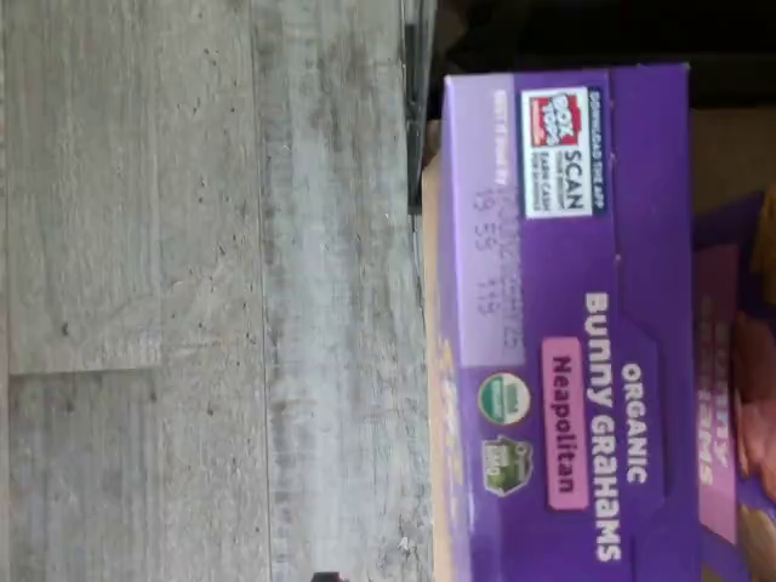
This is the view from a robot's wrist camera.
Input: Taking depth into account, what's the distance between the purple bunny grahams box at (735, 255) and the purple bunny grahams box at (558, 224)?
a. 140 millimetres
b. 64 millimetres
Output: a.
